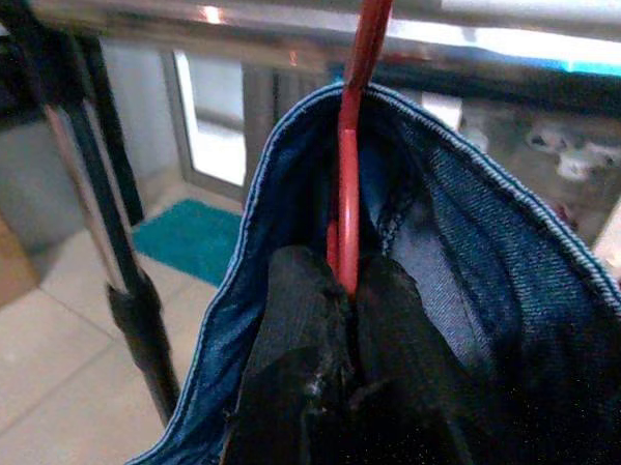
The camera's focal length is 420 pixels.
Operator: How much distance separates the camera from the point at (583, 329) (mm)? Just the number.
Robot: 80
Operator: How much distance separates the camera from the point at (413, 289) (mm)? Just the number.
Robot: 76
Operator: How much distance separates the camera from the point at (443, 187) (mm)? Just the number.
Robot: 99
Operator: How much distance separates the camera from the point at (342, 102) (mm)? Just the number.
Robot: 90
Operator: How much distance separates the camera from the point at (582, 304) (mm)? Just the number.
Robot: 79
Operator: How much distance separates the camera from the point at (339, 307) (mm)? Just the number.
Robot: 71
